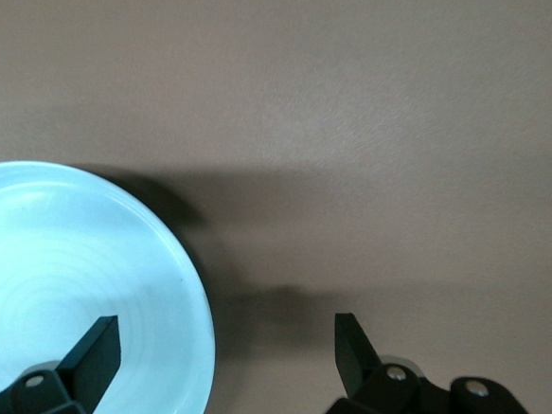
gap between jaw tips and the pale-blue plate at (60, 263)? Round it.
10 cm.
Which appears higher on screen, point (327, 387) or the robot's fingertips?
The robot's fingertips.
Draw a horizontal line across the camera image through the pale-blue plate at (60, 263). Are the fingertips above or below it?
Below.
